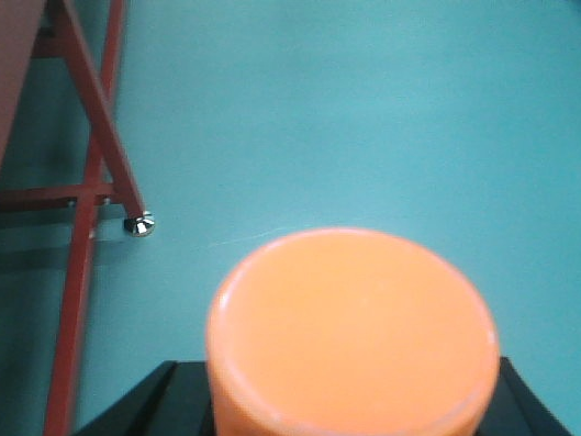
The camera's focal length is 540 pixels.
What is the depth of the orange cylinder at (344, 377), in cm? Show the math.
Real span ≈ 4.9 cm
Opposite edges: (209, 377), (496, 377)
Span in pixels = 496 - 209 = 287 px
Depth = focal length * real span / span in pixels = 540 * 4.9 / 287 = 9.2 cm
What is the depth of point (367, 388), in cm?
9.0
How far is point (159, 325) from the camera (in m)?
1.246
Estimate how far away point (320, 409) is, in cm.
8.7
